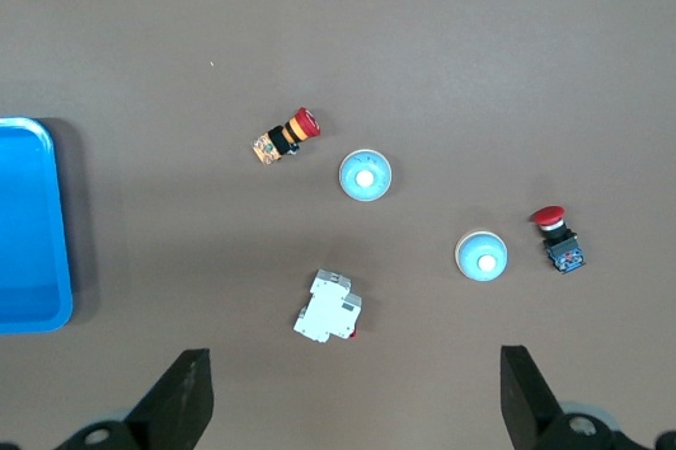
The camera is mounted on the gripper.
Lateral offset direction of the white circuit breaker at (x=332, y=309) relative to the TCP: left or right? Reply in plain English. With respect to the fingers, the white circuit breaker at (x=332, y=309) is located on the left.
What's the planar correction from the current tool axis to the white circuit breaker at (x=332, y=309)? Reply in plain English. The in-plane displacement from the gripper axis to the white circuit breaker at (x=332, y=309) amounts to 2.1 in to the left and 5.9 in down.
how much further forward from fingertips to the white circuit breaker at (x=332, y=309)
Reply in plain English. The forward offset of the white circuit breaker at (x=332, y=309) from the gripper's fingertips along the gripper's pointing direction is 16.4 in.
